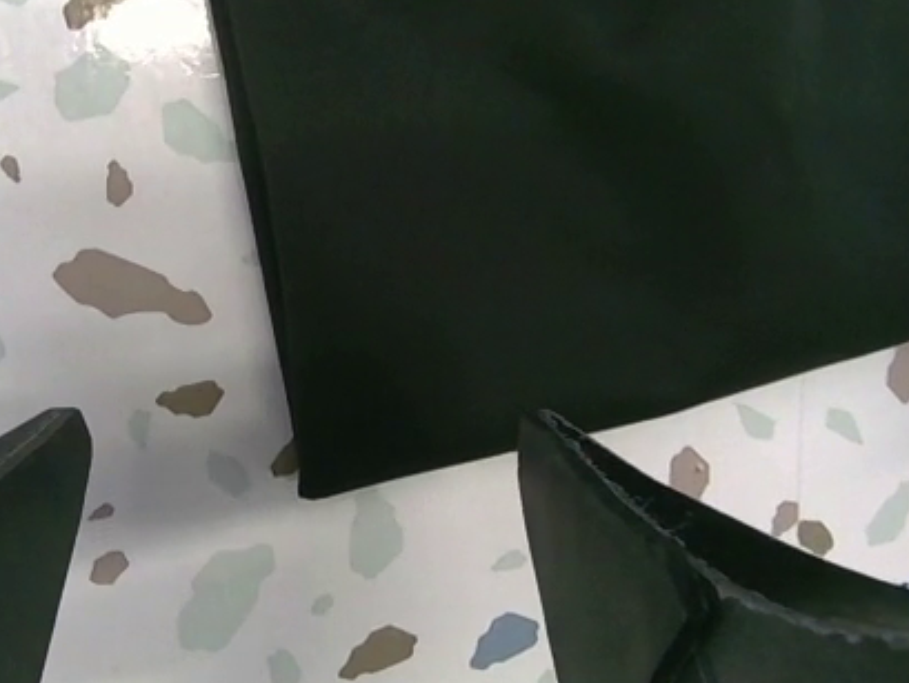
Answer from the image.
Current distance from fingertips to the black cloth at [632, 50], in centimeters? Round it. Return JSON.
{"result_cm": 11}
